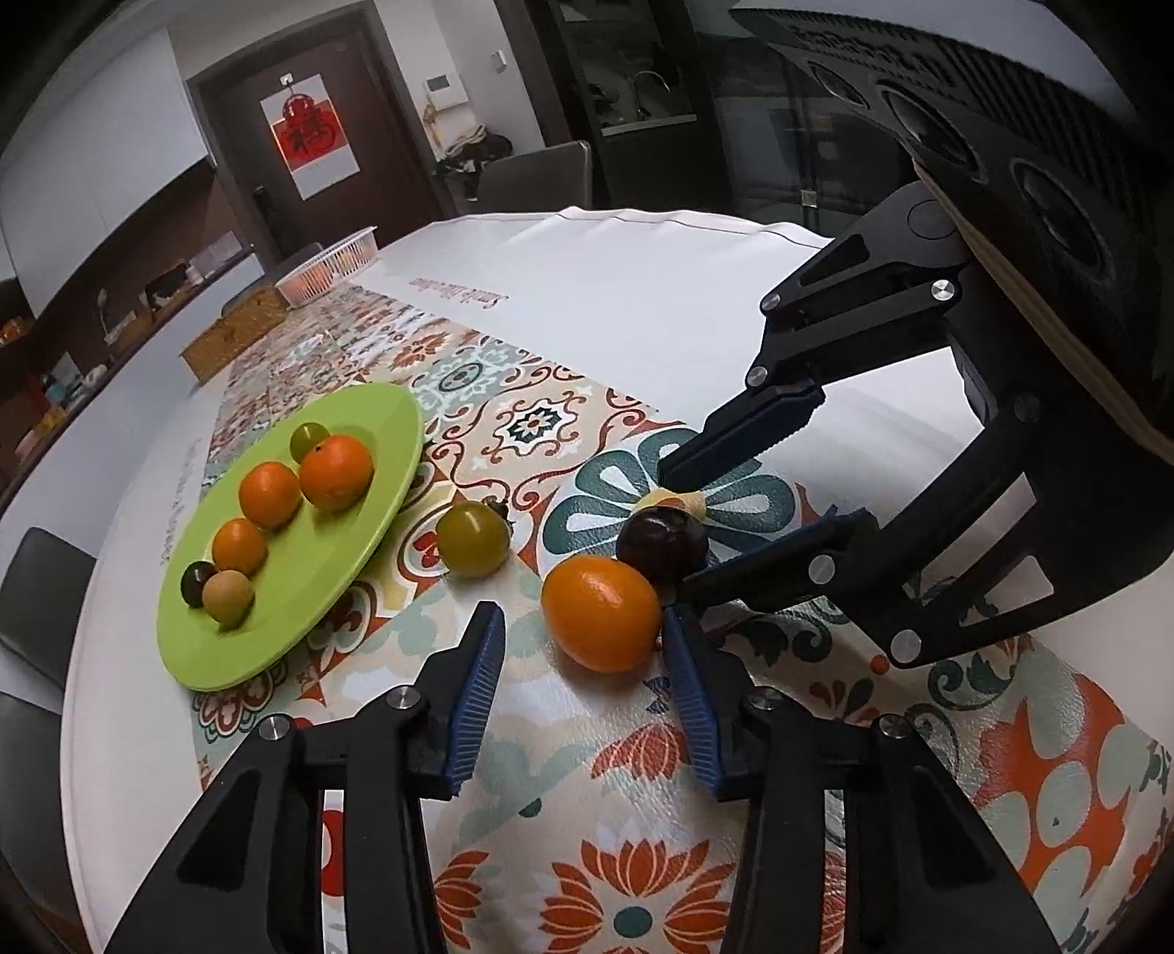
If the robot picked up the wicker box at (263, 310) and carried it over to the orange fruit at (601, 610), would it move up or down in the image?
down
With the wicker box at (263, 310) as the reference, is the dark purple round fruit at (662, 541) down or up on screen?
down
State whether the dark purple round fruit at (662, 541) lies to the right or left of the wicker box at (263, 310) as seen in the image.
right
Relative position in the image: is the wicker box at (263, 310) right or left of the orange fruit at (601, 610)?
left
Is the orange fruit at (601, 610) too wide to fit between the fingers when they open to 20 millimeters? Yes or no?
yes
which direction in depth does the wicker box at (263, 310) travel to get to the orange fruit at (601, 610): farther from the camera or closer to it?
closer
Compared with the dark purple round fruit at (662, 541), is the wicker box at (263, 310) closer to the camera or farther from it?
farther
